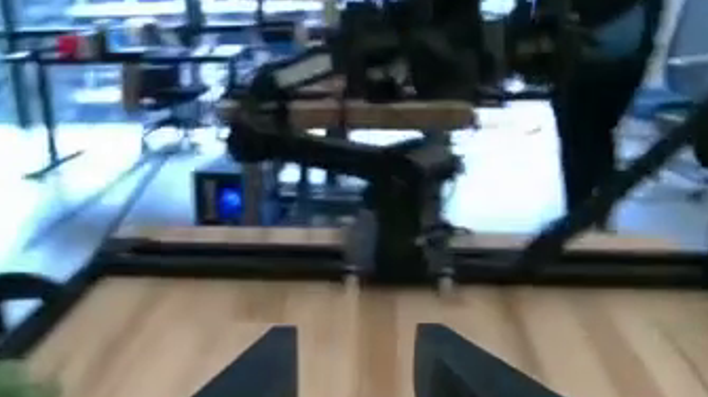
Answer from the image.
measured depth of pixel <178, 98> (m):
4.572
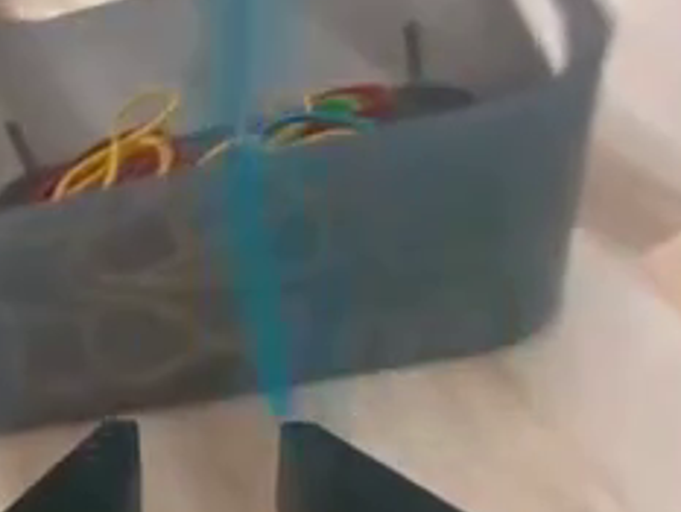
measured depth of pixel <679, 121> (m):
0.316
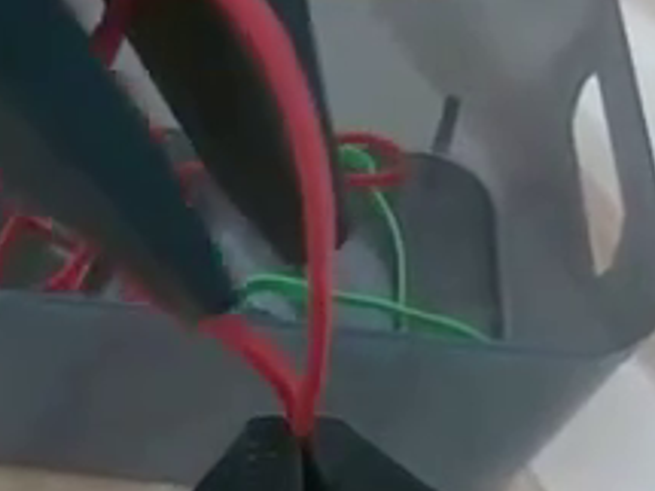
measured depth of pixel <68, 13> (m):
0.091
